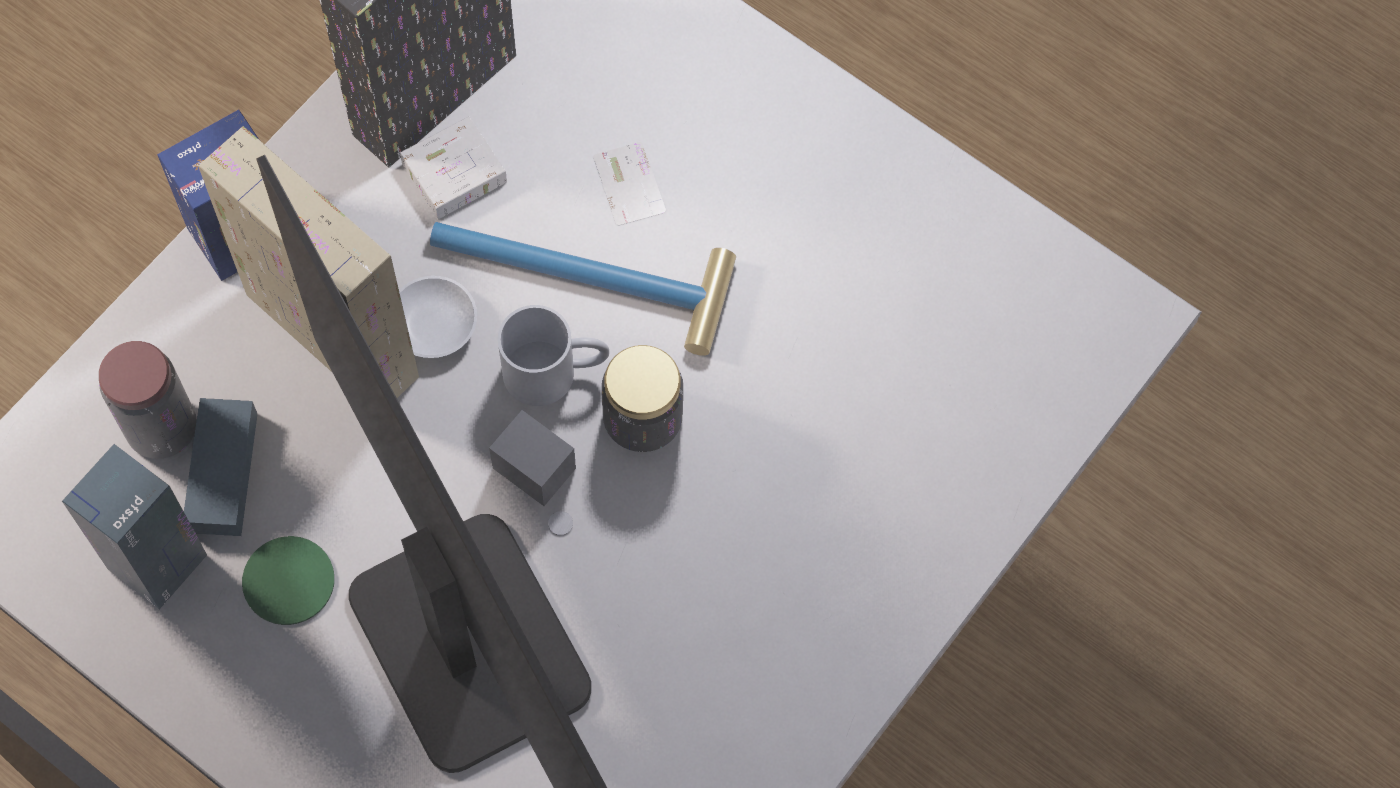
What's the 3D distance the coaster located at 288,580 to the box located at 333,241? A rough figure will do.
Around 37 cm, point to point.
What's the 3D distance the jar located at 642,398 to the block located at 532,458? A rough figure will do.
Around 12 cm, point to point.
What's the 3D distance the spot at 534,371 to the spot at 1102,635? A rough figure will do.
Around 120 cm, point to point.
What's the 3D distance the spot at 61,675 to the spot at 251,560? A rough figure will do.
Around 96 cm, point to point.
What's the 3D distance the spot at 391,353 to the spot at 64,339? A rough figure will do.
Around 121 cm, point to point.
How far does the coaster located at 288,580 lie from the point of view of this shot? A rough figure will do.
Depth: 234 cm.
